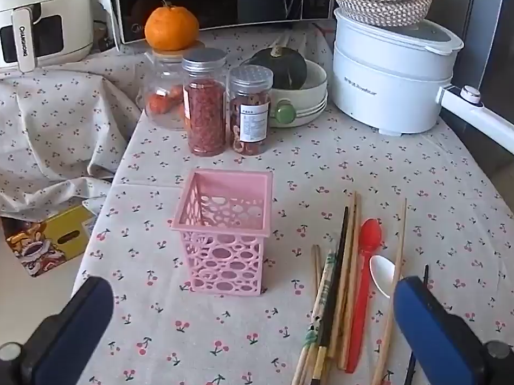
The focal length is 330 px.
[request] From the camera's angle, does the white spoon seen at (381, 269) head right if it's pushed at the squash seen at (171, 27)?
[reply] No.
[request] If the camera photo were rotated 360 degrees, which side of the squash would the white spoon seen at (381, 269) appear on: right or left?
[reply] Right.
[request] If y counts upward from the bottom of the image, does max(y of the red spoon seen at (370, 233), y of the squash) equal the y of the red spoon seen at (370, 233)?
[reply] No.
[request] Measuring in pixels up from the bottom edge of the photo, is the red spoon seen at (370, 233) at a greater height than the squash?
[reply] No.
